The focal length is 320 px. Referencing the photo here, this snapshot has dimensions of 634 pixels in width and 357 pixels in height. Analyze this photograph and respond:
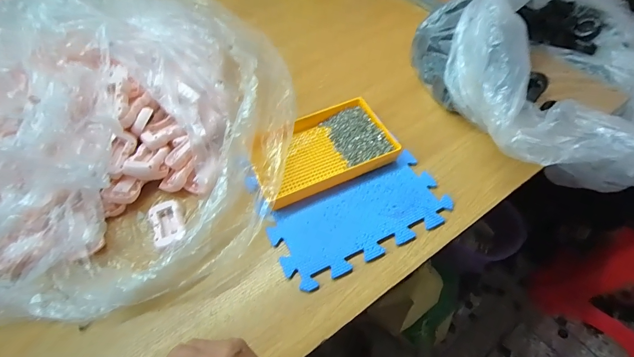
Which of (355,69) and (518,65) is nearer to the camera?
(518,65)

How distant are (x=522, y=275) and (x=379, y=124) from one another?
1025 millimetres

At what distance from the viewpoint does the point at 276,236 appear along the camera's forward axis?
507mm

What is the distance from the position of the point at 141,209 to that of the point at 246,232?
0.681 ft

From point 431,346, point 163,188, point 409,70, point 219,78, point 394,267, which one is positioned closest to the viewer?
point 394,267

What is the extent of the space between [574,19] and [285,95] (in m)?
0.740

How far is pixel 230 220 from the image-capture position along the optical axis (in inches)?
19.70

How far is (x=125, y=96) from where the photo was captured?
0.587m

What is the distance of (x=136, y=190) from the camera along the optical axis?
0.554 metres

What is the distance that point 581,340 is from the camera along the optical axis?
1120mm

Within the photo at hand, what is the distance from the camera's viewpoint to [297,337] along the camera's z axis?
0.431 metres

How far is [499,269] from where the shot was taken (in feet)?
4.125

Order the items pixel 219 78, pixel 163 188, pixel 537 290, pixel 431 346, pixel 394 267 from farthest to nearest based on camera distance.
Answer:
pixel 537 290 → pixel 431 346 → pixel 219 78 → pixel 163 188 → pixel 394 267

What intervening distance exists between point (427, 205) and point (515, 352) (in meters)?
0.938

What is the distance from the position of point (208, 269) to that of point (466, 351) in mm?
1032

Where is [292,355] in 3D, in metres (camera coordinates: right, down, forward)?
(-0.031, 0.228, 0.418)

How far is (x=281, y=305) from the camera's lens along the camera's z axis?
17.99 inches

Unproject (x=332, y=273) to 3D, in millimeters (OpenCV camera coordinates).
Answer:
(22, 138, 472)

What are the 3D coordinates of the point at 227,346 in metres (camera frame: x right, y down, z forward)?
(-0.088, 0.164, 0.316)

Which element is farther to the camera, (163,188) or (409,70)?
(409,70)

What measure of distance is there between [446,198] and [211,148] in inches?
16.09

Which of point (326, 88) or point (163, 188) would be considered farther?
point (326, 88)

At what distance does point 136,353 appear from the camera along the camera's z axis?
44.4 cm
